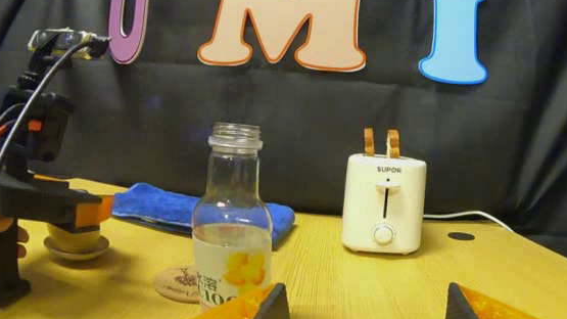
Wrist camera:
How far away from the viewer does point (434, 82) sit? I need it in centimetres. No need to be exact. 63 centimetres.
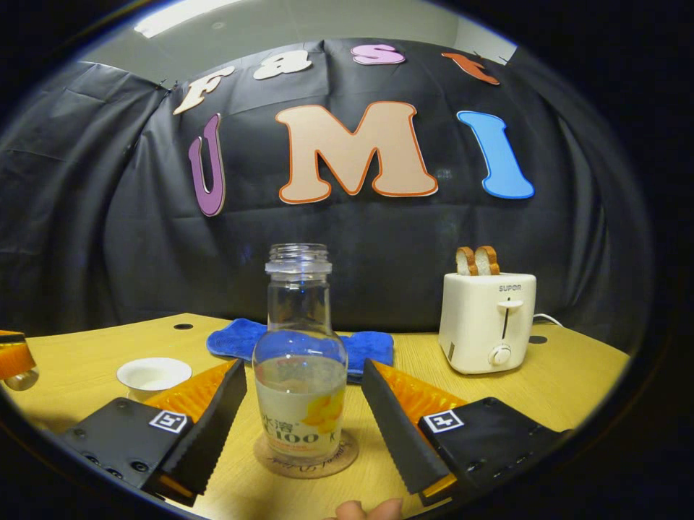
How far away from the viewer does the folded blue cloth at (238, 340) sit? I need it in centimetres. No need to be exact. 37 centimetres.
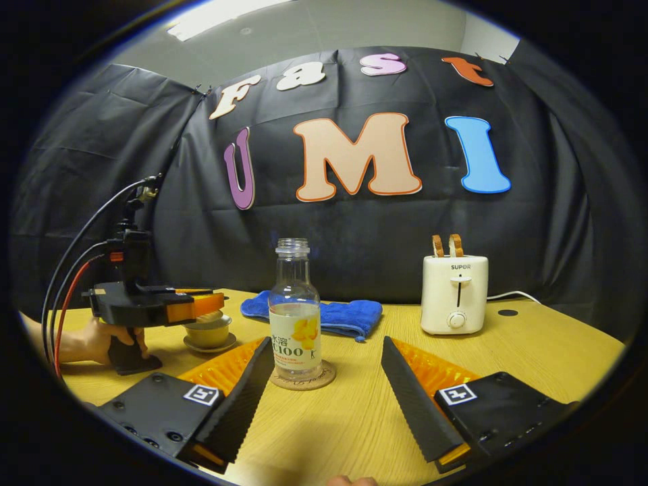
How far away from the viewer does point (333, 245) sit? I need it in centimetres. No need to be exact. 64 centimetres.
